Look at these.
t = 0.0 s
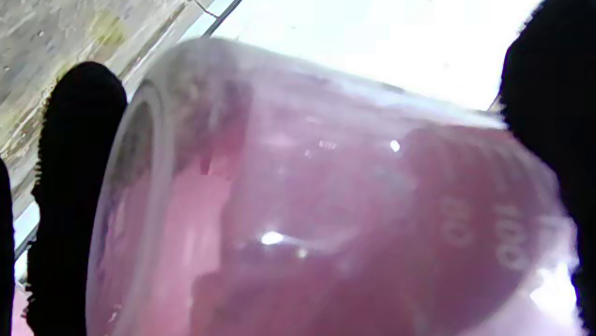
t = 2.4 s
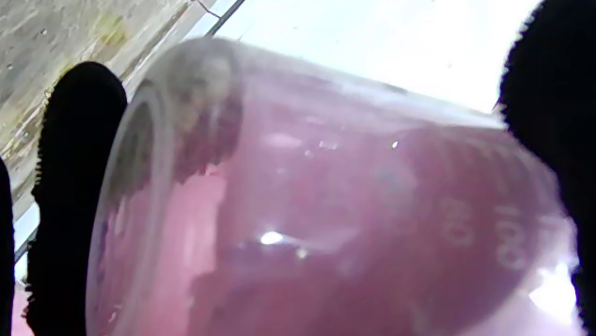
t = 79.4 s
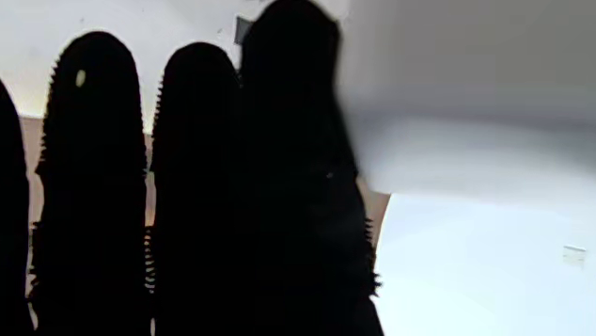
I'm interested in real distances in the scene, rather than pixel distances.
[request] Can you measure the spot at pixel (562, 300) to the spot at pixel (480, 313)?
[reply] 18.7 centimetres
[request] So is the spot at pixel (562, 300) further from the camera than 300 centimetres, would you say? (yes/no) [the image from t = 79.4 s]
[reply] No
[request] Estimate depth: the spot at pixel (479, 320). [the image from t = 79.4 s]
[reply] 143.9 centimetres
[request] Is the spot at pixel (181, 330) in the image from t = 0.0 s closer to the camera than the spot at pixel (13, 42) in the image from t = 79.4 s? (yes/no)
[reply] Yes
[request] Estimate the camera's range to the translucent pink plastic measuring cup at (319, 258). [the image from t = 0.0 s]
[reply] 7.4 centimetres
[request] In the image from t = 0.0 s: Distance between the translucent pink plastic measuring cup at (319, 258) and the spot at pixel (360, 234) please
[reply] 0.7 centimetres
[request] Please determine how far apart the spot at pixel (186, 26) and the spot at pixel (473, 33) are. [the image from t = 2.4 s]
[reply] 36.1 centimetres
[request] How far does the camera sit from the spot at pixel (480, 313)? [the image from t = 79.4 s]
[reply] 144.1 centimetres
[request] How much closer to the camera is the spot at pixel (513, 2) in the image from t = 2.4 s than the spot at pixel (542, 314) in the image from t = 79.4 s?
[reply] 67.0 centimetres
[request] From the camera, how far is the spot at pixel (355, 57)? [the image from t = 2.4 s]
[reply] 64.1 centimetres
